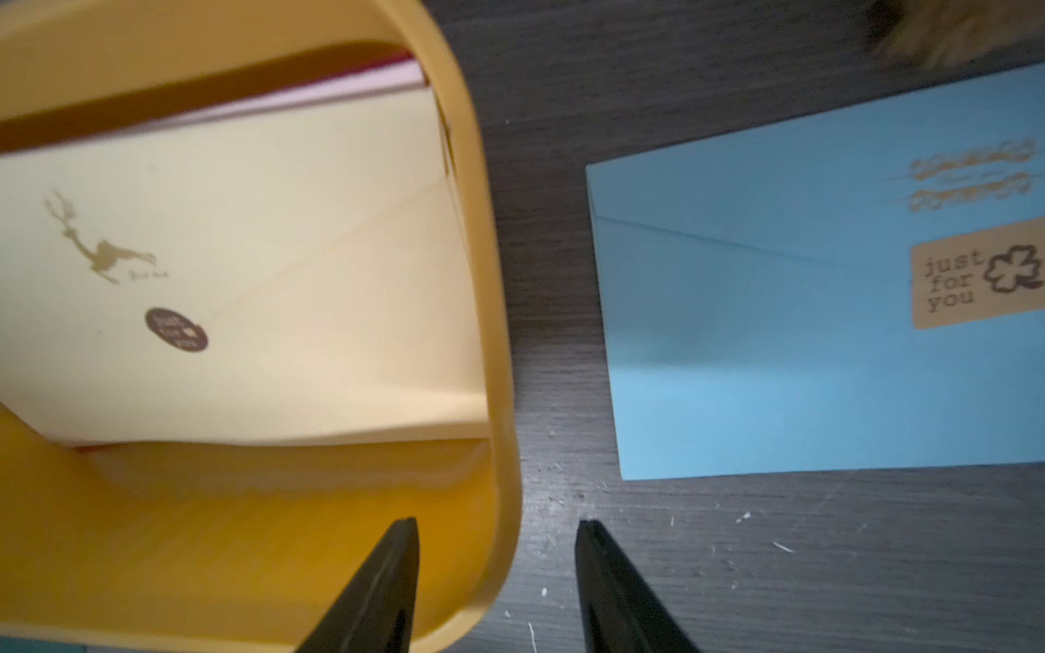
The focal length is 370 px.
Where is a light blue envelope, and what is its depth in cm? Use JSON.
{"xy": [774, 368], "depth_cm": 12.8}
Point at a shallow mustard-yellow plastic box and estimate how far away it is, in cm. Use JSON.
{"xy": [168, 547], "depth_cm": 13.5}
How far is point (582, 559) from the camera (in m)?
0.084
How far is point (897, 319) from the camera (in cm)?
11.8
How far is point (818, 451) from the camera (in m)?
0.129
